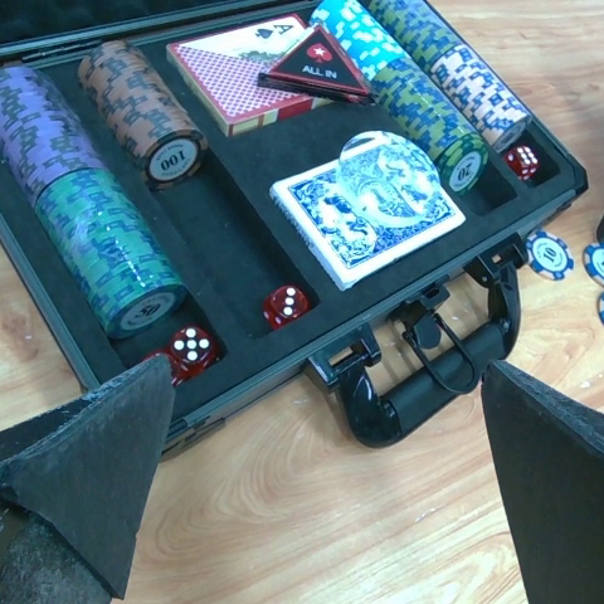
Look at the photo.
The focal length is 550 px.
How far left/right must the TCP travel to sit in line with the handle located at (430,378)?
Right: 5.4 cm
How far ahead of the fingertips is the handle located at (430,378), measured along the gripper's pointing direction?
7.4 cm
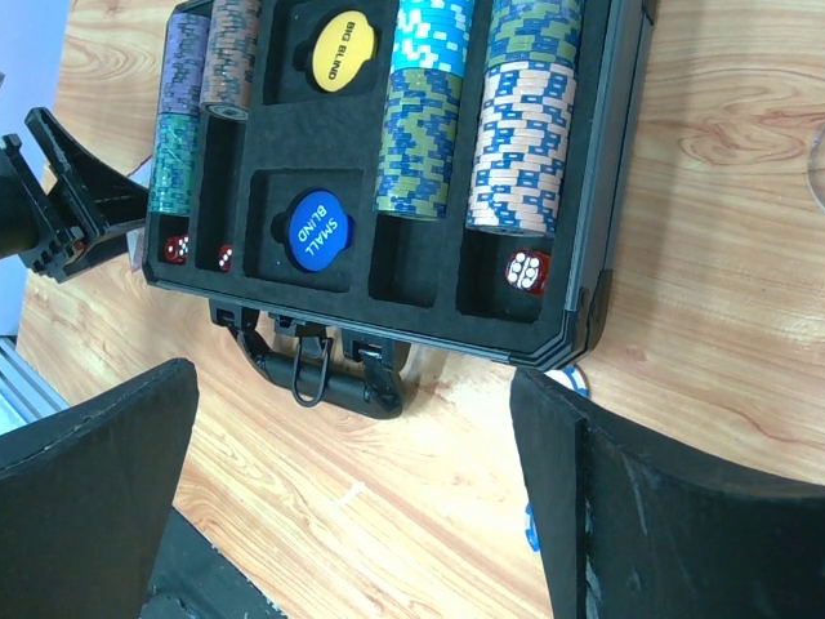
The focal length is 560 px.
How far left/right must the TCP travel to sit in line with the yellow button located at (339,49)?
Left: 1.5 cm
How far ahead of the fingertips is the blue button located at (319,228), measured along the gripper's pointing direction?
16.8 cm
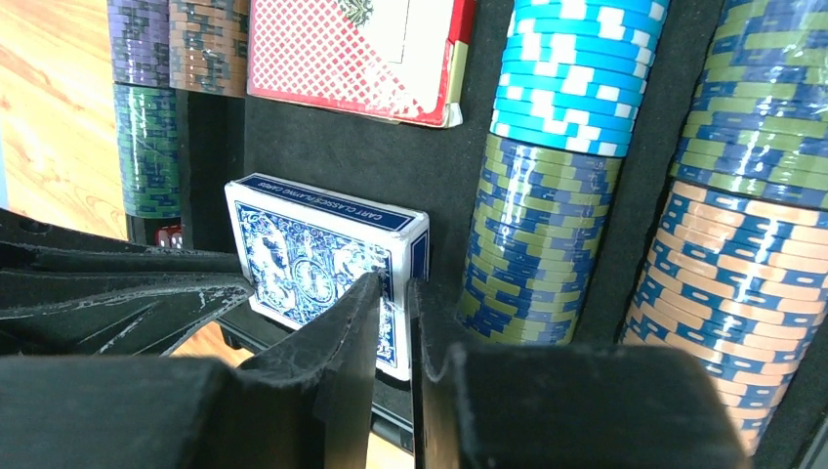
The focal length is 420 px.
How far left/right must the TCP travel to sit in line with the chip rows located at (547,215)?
Right: 4.3 cm
